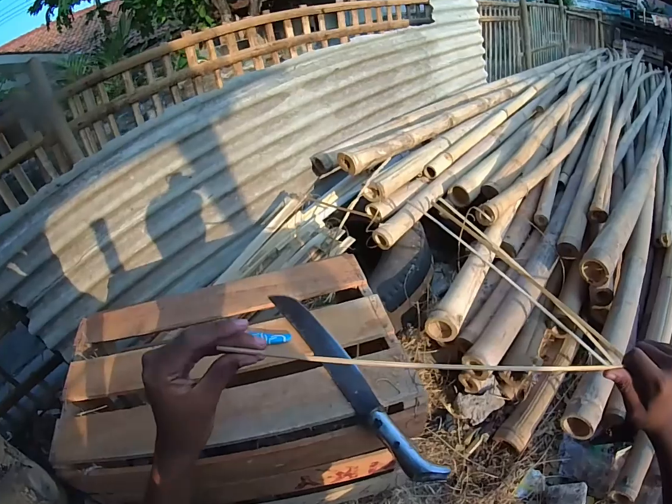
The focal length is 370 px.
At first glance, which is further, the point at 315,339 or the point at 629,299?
the point at 629,299

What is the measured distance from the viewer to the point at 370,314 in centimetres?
57.2

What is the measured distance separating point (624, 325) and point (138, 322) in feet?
3.370

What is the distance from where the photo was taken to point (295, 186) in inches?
49.67

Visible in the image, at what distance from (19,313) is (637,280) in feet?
6.148

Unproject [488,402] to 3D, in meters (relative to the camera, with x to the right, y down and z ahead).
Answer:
(0.366, 0.351, 0.762)

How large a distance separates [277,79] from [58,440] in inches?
45.09

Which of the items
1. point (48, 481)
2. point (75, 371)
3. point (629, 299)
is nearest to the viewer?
point (48, 481)

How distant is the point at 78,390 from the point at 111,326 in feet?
0.495

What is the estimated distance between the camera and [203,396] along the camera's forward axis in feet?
0.825

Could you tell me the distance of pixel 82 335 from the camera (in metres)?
0.581

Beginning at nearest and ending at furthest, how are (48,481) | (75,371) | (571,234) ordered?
1. (48,481)
2. (75,371)
3. (571,234)

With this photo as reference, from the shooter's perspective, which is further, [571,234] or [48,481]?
[571,234]

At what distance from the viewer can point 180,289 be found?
108.7 cm

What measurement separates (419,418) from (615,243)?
0.630 meters

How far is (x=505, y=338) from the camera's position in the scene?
0.694m

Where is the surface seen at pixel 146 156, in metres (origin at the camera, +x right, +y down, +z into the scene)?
(-0.545, -0.284, 0.932)

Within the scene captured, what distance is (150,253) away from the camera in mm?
1010

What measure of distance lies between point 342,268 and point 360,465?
350 mm

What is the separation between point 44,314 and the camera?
2.632 ft

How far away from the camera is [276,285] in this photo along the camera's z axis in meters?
0.656

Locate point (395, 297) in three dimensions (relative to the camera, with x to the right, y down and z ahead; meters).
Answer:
(0.146, 0.110, 0.878)

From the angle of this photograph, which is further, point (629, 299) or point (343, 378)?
point (629, 299)
